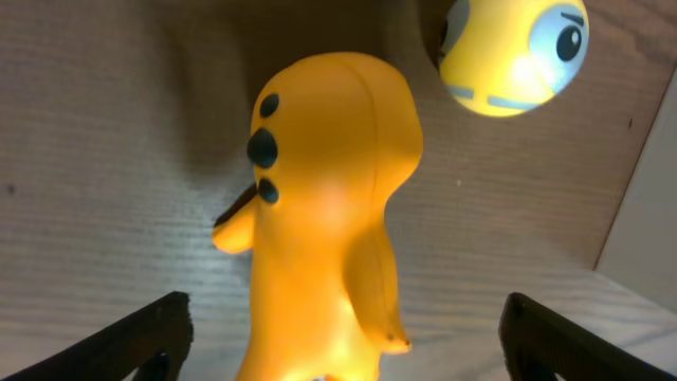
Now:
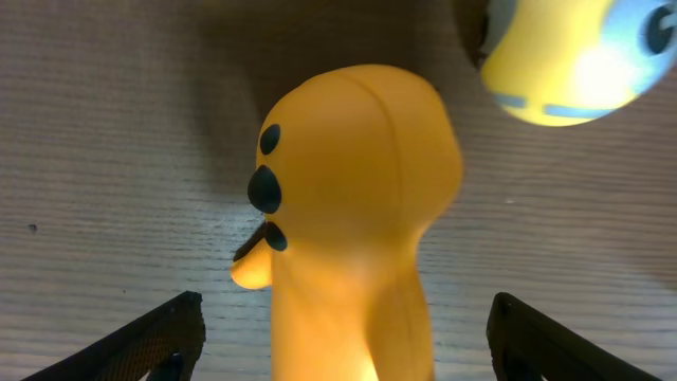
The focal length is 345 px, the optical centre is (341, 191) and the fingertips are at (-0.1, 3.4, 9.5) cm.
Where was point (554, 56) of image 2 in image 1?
[497, 57]
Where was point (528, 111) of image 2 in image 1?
[475, 101]
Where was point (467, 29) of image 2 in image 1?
[428, 32]
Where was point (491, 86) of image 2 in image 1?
[447, 79]
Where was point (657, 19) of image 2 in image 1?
[570, 34]
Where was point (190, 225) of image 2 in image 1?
[173, 193]
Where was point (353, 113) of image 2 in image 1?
[341, 87]
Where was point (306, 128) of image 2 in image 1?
[302, 97]
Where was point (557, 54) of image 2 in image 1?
[500, 55]
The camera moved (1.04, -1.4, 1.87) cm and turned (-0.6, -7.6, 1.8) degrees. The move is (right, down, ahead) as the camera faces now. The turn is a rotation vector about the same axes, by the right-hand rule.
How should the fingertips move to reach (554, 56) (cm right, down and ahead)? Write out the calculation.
Match in image 1: (497, 57)
Lens distortion: small
Corrected for the turn = (497, 57) rotated by (0.6, 7.6, -1.8) degrees = (552, 37)
Shift in y = 37 − 56 = -19 px
Pixels from centre = 37 − 191 = -154 px
Depth = (focal length × move down − pixels from centre × move ahead) / shift = (345 × (-1.4) − (-154) × 1.87) / (-19) = (-483 − (-287.98)) / (-19) = -195.02 / (-19) = 10.3 cm
Right of the camera ≈ 6.5 cm
Down from the camera ≈ -4.1 cm
Offset = (right, down, depth) − fingertips = (6.5, -4.1, 10.3) − (-0.1, 3.4, 9.5) = (6.6, -7.5, 0.8) cm
Would the fingertips close on that exact spot? no
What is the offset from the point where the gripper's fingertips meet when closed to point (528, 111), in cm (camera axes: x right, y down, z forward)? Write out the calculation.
Match in image 1: (475, 101)
Lens distortion: small
Corrected for the turn = (475, 101) rotated by (0.6, 7.6, -1.8) degrees = (528, 86)
Shift in y = 86 − 111 = -25 px
Pixels from centre = 86 − 191 = -105 px
Depth = (focal length × move down − pixels from centre × move ahead) / shift = (345 × (-1.4) − (-105) × 1.87) / (-25) = (-483 − (-196.35)) / (-25) = -286.65 / (-25) = 11.5 cm
Right of the camera = (x − centre x) × depth / focal length = (528 − 341) × 11.5 / 345 = 6.2 cm
Down from the camera = (y − centre y) × depth / focal length = (111 − 191) × 11.5 / 345 = -2.7 cm
Offset = (right, down, depth) − fingertips = (6.2, -2.7, 11.5) − (-0.1, 3.4, 9.5) = (6.3, -6.1, 2.0) cm
Would the fingertips close on that exact spot? no
